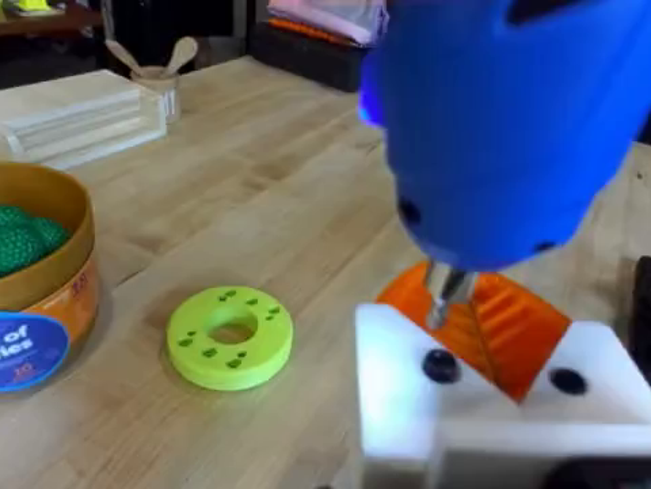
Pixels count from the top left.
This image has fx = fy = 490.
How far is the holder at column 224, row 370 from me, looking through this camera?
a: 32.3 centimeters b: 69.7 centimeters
a

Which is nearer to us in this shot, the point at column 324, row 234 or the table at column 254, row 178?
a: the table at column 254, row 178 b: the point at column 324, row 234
b

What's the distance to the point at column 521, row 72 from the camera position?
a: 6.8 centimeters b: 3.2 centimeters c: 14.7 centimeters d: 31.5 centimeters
a

